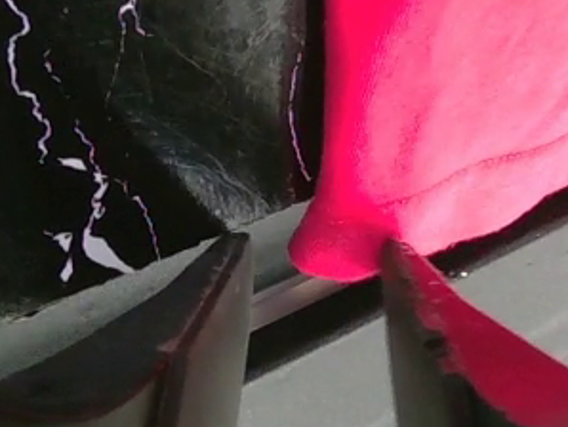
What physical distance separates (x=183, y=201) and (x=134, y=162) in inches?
0.50

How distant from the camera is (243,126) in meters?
0.12

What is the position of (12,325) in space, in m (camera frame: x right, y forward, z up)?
(-0.043, 0.121, -0.017)

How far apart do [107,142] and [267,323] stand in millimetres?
64

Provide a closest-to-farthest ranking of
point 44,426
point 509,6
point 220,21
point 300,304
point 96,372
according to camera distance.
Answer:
point 44,426
point 96,372
point 220,21
point 509,6
point 300,304

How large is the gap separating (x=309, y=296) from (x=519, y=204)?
0.05 m

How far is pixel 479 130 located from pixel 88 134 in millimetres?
74

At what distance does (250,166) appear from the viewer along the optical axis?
0.12m

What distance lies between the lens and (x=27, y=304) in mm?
120

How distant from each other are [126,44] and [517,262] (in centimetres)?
12.3

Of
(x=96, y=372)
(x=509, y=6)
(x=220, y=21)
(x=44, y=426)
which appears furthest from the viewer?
(x=509, y=6)

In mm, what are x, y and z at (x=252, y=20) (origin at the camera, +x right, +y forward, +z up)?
(-5, 108, 28)

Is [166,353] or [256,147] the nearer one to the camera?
[166,353]

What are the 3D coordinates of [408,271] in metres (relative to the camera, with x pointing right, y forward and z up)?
(0.021, 0.125, -0.010)

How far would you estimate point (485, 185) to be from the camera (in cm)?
15.3

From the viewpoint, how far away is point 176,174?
0.388ft

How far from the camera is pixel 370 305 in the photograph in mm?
171

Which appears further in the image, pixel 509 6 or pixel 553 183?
pixel 553 183

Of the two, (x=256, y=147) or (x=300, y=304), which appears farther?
(x=300, y=304)

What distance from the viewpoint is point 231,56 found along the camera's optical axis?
0.360 feet

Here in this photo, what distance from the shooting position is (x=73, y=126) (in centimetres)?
10.5

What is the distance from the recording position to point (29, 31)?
0.09 meters
